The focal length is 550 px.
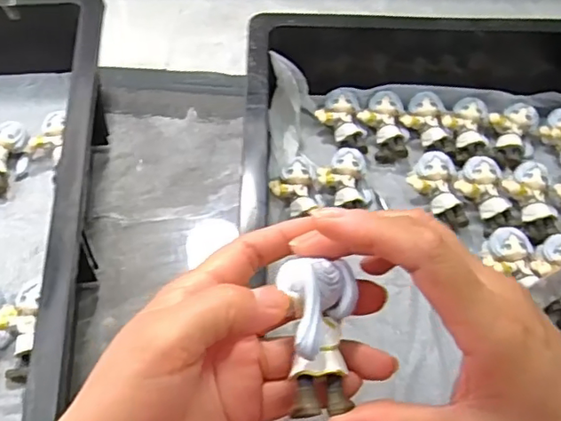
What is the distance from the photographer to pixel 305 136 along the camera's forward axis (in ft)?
1.54

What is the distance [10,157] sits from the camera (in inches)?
17.00

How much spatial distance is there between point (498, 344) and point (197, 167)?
298mm

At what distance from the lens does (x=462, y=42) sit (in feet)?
1.65

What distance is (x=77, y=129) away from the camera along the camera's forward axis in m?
0.35

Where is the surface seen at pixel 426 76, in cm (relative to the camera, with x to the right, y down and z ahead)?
(12.5, -11.6, 47.9)

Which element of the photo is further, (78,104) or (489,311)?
(78,104)

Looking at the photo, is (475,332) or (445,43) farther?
(445,43)

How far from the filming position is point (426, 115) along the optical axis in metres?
0.46

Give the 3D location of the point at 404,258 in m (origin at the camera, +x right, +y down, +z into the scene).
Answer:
(0.044, 0.017, 0.204)

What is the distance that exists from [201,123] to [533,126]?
272mm

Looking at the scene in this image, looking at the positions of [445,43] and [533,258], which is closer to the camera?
[533,258]

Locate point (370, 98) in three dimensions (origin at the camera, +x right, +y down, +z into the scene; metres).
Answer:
(0.075, -0.095, 0.465)

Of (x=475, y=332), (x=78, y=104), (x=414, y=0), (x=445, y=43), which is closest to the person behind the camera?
(x=475, y=332)

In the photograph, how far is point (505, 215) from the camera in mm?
413

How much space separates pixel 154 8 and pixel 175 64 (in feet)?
0.31

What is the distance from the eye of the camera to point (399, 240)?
0.670 feet

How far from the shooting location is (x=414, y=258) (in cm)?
20.3

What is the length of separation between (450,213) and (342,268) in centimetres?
20.6

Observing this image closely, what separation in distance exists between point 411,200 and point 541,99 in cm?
14.0

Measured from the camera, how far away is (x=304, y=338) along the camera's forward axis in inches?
8.43

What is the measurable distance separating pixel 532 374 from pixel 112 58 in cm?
44.0

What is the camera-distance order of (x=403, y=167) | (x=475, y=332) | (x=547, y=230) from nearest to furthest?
(x=475, y=332), (x=547, y=230), (x=403, y=167)
